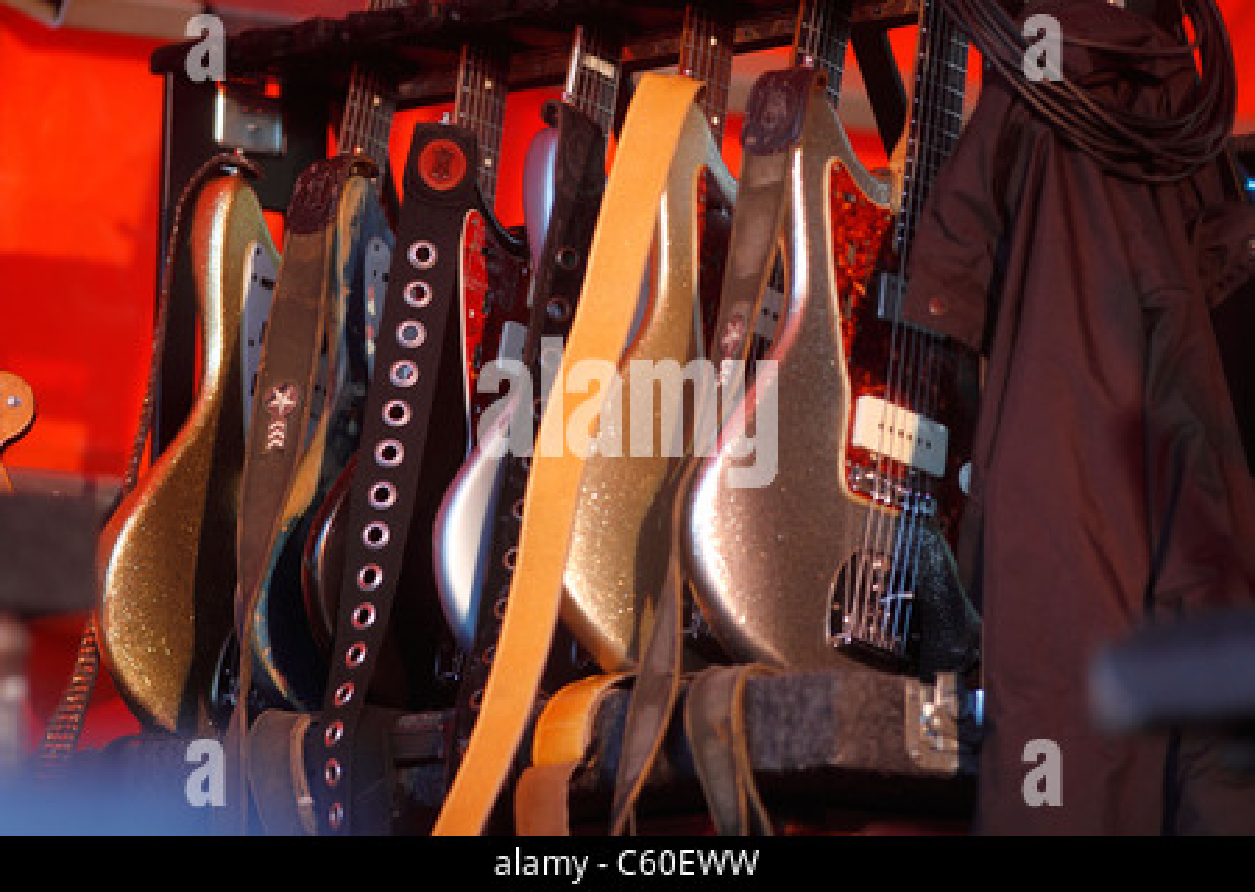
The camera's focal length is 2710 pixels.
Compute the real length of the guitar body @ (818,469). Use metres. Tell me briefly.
Roughly 0.43 m at its longest.

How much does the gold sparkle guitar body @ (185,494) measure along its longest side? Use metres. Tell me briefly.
It's 0.48 m long.

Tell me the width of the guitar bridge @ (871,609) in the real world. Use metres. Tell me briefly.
About 0.09 m.

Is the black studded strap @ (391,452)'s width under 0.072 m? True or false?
True.

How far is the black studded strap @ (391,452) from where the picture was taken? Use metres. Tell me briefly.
Looks like 2.23 m.

